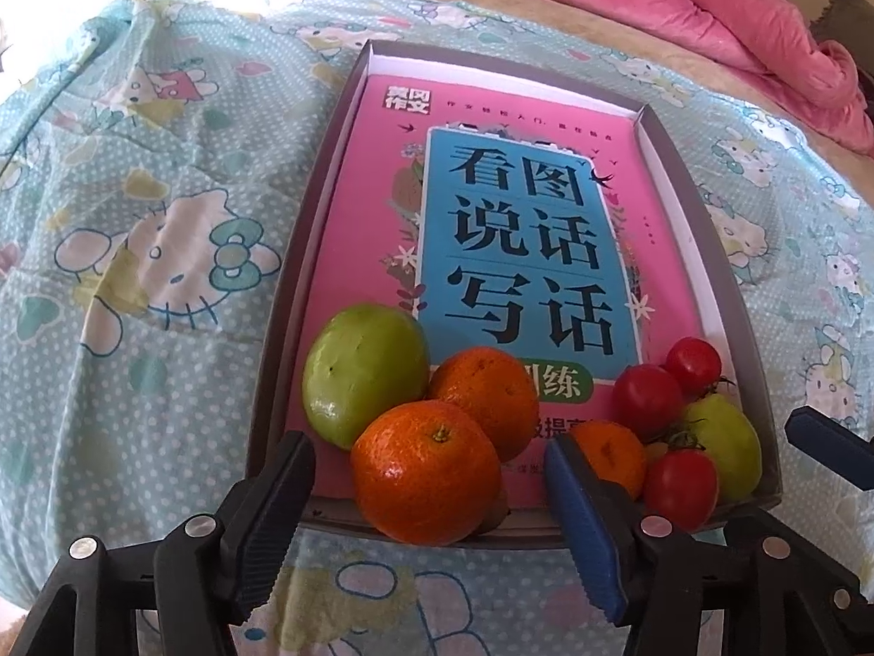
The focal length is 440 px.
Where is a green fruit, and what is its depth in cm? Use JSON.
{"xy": [365, 384], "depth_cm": 13.2}
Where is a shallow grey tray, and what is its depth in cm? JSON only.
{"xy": [672, 182], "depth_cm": 25.6}
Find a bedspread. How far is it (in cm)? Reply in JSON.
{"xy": [91, 239], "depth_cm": 17.6}
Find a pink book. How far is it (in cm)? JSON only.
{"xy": [513, 211], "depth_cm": 23.1}
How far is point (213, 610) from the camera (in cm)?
5.3
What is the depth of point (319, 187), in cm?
19.6
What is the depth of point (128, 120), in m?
0.211
